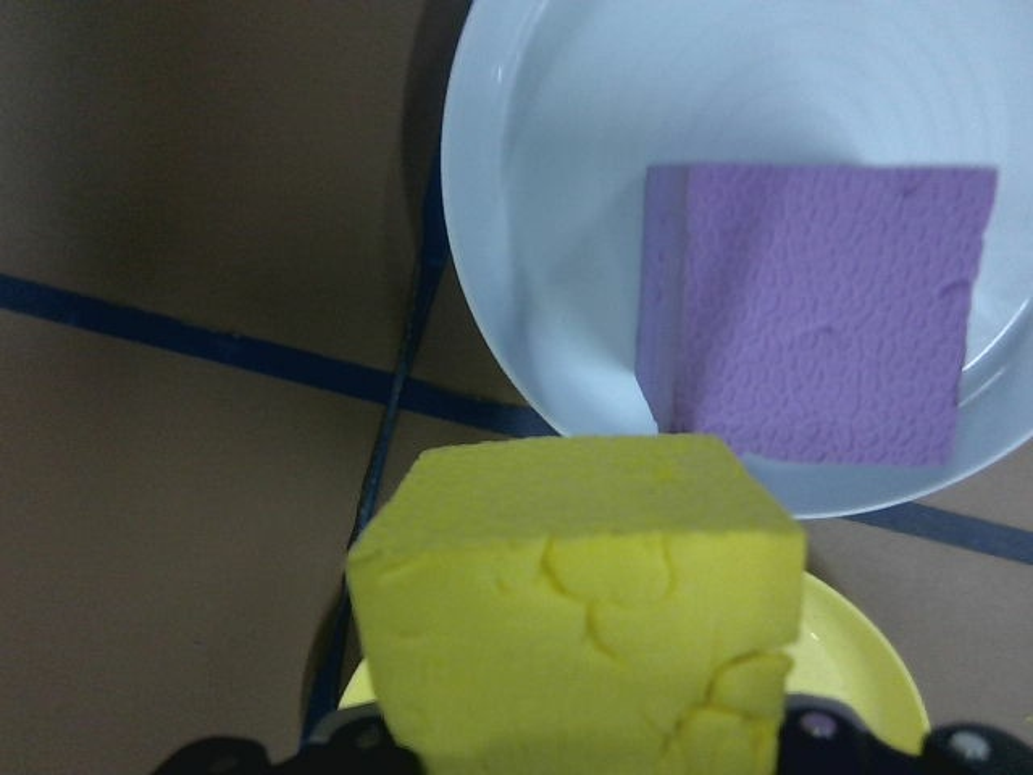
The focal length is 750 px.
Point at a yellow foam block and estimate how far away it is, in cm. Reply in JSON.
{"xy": [583, 596], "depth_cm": 10.1}
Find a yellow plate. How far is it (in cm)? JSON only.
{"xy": [854, 678], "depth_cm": 25.0}
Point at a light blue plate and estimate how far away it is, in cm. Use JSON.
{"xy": [549, 196], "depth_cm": 21.2}
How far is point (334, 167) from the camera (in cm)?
21.8
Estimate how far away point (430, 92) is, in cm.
21.3
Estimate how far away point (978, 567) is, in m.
0.248
